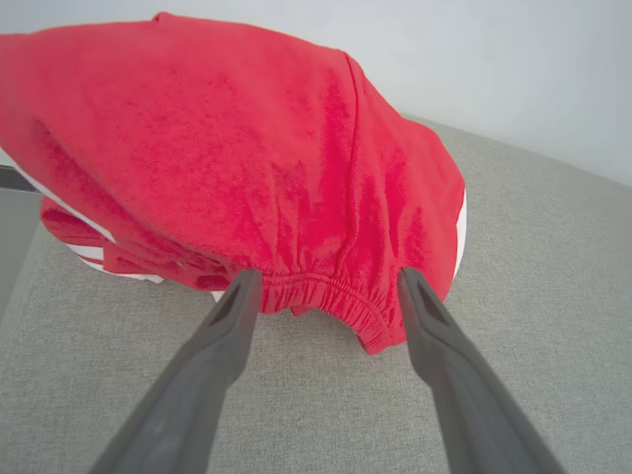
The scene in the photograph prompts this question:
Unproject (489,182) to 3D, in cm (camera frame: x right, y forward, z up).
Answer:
(16.7, 32.2, 5.3)

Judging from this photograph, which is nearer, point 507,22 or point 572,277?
point 572,277

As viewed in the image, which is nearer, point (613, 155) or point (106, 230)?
point (106, 230)

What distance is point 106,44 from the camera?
0.450 ft

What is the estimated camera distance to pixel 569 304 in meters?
0.252

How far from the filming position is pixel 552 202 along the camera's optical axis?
0.332m

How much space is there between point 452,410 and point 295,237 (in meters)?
0.088

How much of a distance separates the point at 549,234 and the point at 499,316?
0.125 meters

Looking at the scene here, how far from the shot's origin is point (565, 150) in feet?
1.671

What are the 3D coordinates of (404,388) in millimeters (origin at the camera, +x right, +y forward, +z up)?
(51, 185, -85)

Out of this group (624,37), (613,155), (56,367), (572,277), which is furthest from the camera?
(613,155)

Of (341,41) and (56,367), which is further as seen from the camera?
(341,41)

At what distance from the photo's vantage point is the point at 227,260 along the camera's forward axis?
12.8cm

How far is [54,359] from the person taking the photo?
0.175 meters

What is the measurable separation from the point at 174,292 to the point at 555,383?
24.8 cm

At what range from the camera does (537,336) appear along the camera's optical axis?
8.89 inches

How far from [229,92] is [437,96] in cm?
40.3

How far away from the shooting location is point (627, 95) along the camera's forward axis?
439 millimetres

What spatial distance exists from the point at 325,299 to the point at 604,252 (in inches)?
12.50

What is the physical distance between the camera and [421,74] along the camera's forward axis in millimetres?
443

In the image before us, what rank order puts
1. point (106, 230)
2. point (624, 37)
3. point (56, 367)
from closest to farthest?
point (106, 230), point (56, 367), point (624, 37)

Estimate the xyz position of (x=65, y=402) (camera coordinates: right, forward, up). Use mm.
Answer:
(-120, 163, -79)

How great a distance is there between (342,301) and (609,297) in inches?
10.70
